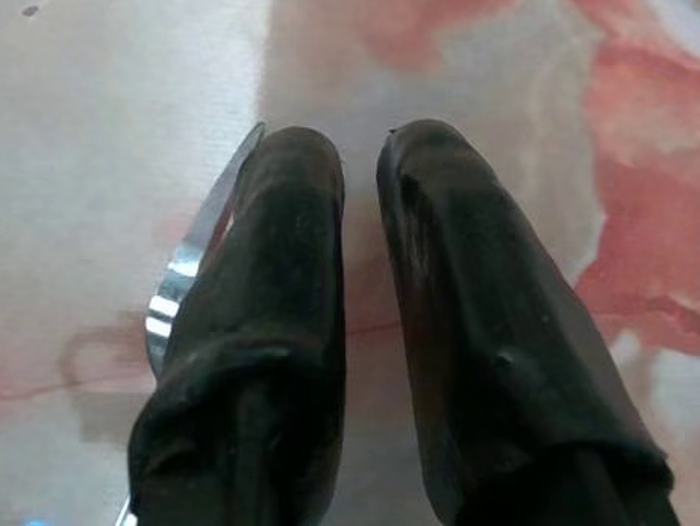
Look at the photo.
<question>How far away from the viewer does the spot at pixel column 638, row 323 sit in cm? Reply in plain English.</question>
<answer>Relative to the camera, the spot at pixel column 638, row 323 sits at a depth of 13.6cm.</answer>
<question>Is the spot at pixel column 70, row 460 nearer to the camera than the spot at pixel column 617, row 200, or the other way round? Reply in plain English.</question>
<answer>When the spot at pixel column 617, row 200 and the spot at pixel column 70, row 460 are compared by distance to the camera, the closer is the spot at pixel column 70, row 460.</answer>
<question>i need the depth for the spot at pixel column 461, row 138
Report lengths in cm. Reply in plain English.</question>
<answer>The estimated depth of the spot at pixel column 461, row 138 from the camera is 12.1cm.</answer>
